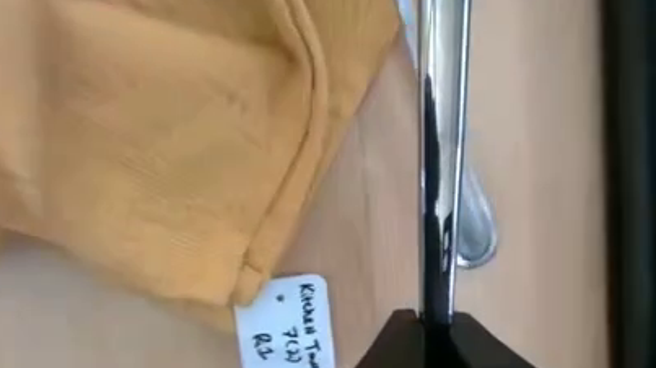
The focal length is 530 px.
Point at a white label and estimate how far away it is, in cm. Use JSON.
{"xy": [292, 342], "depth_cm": 19.7}
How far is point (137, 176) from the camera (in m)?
0.17
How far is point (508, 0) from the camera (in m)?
0.20
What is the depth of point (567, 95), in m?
0.21
